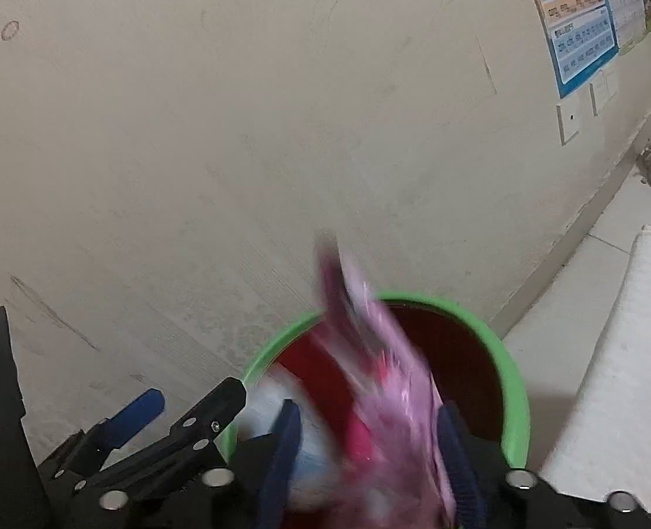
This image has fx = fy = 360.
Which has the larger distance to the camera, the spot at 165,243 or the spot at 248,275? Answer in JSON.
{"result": "spot at 248,275"}
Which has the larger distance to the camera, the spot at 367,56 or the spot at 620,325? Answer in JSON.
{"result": "spot at 367,56"}
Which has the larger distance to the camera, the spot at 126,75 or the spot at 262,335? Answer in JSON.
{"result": "spot at 262,335"}
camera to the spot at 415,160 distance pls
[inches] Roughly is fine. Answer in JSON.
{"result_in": 17}
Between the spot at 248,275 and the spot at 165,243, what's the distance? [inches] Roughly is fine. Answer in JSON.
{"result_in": 4}
